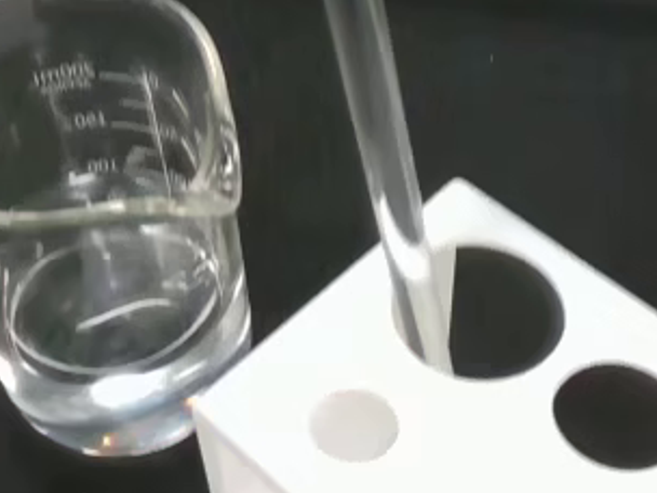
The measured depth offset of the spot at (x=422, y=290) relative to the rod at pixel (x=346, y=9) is 5 cm.
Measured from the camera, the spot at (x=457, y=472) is 22 cm away.
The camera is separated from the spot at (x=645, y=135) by 38 cm.
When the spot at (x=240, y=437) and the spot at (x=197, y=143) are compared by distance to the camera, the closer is the spot at (x=240, y=437).
